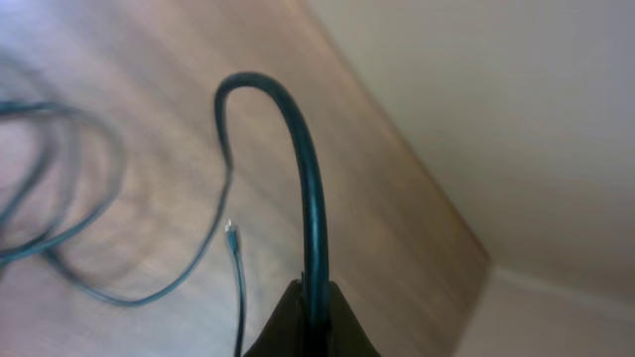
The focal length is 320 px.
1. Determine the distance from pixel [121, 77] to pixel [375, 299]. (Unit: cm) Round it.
49
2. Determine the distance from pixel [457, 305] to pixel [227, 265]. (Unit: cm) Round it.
52
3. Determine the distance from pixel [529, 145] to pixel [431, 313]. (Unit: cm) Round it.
38
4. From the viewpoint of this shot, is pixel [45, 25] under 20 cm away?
no
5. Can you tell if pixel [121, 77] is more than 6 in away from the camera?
yes
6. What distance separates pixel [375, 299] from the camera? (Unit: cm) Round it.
55
